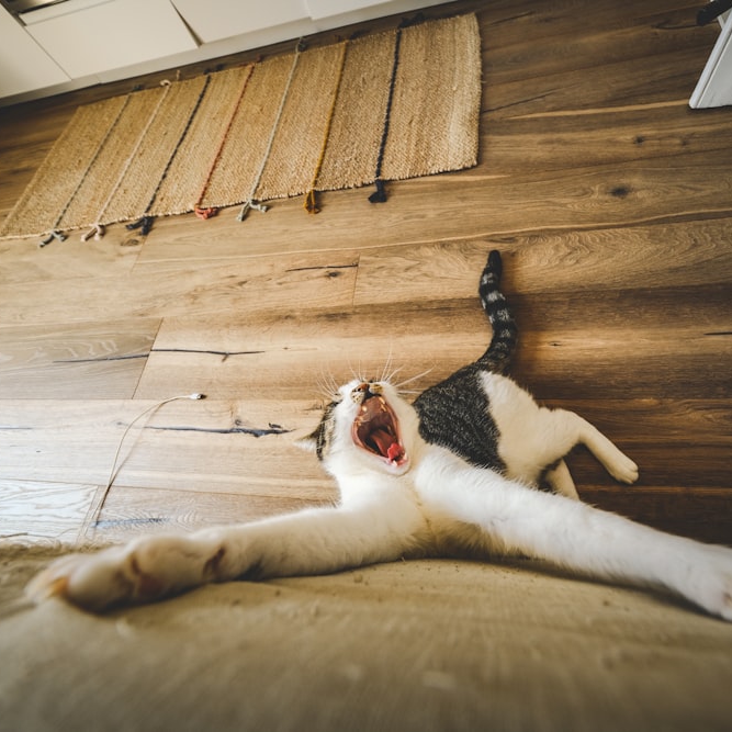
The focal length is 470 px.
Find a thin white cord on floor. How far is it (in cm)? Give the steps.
Pixel: (122, 445)
Edges: (92, 525), (183, 394)
Size in pixels = sqrt((183 - 92)**2 + (525 - 394)**2) = 160 px
Actual size ~ 25.7 cm
Depth = focal length * actual size / size in pixels = 470 * 25.7 / 160 = 75.5 cm
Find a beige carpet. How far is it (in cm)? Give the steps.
Pixel: (266, 133)
Edges: (2, 225), (480, 80)
Size in pixels = sqrt((480 - 2)**2 + (225 - 80)**2) = 500 px
Actual size ~ 112.1 cm
Depth = focal length * actual size / size in pixels = 470 * 112.1 / 500 = 105.4 cm
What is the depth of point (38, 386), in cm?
87.9
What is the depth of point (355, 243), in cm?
85.3
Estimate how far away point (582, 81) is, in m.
0.877
